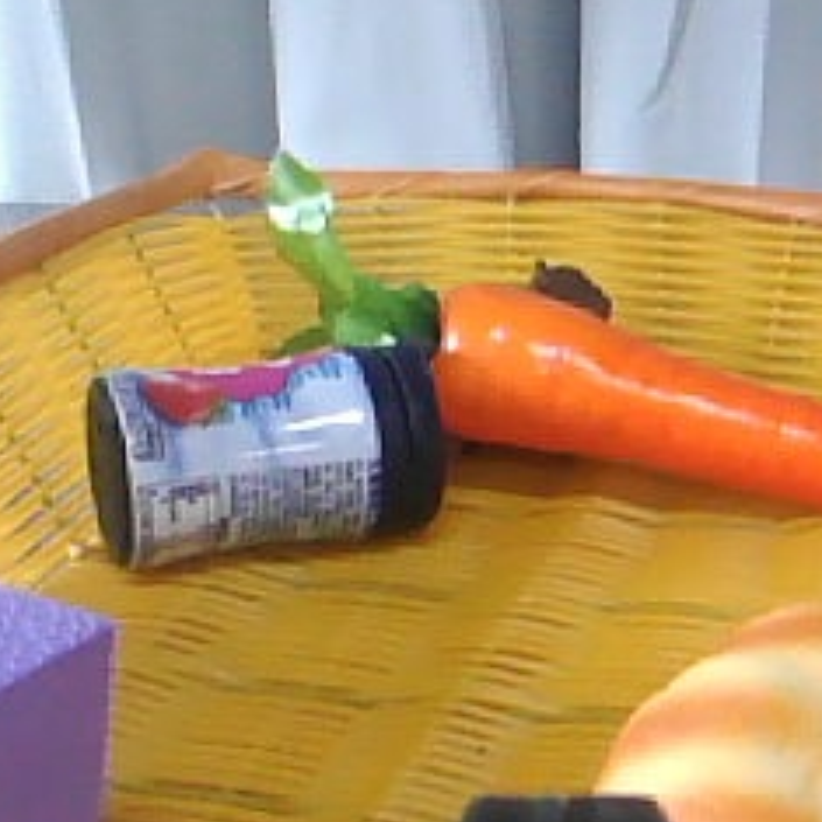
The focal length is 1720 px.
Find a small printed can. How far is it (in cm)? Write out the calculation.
Location: (320, 445)
Opposite edges: (93, 471), (445, 439)
Size in the image = √((445 - 93)² + (471 - 439)²) = 353 px
Actual size ≈ 8.2 cm
Depth = focal length · actual size / size in the image = 1720 · 8.2 / 353 = 40.0 cm
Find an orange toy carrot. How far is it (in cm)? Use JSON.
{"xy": [540, 376], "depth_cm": 43.0}
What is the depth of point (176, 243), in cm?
50.5
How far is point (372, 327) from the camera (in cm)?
43.6
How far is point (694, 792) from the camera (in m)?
0.254
